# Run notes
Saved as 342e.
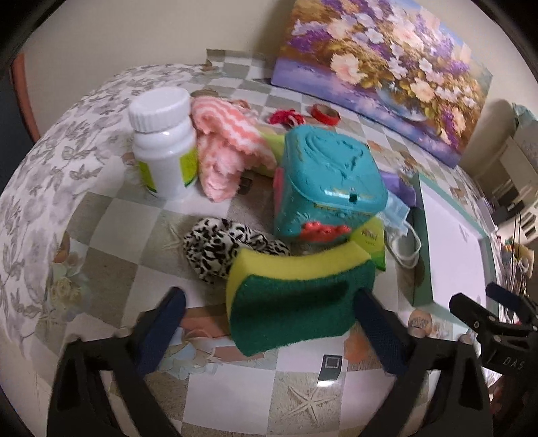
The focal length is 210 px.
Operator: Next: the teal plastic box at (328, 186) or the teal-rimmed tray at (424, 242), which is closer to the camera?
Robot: teal plastic box
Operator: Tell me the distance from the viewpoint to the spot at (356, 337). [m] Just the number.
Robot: 0.162
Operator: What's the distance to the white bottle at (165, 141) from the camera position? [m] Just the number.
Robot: 0.131
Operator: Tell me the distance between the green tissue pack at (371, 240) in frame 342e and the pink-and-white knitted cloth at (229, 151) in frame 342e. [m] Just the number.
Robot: 0.165
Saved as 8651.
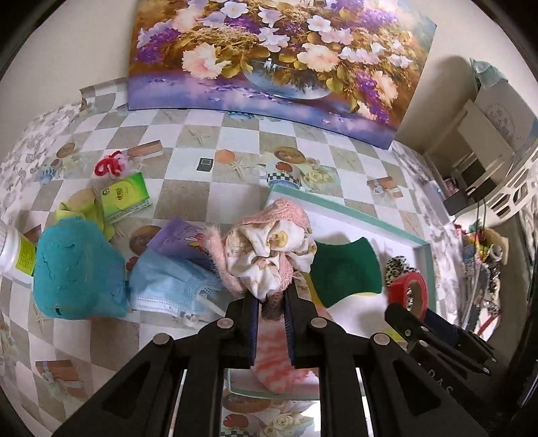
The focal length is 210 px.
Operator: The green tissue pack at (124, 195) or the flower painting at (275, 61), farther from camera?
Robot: flower painting
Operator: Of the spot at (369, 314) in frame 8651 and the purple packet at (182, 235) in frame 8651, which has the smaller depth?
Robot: purple packet at (182, 235) in frame 8651
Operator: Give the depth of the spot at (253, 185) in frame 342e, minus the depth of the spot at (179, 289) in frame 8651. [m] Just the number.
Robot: 0.047
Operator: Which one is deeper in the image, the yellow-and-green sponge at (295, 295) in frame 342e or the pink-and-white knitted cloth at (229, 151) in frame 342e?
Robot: pink-and-white knitted cloth
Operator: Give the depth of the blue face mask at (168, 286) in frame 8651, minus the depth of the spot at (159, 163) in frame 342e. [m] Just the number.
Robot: 0.029
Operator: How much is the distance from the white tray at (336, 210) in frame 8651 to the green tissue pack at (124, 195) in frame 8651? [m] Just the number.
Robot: 0.269
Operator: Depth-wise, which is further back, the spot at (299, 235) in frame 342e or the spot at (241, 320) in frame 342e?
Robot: spot at (299, 235) in frame 342e
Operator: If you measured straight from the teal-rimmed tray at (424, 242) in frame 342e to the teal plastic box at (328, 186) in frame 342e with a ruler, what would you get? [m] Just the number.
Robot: 0.185
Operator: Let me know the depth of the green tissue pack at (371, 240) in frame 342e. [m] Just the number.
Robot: 0.189
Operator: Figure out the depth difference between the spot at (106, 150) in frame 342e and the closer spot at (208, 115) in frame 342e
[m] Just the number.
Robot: 0.058
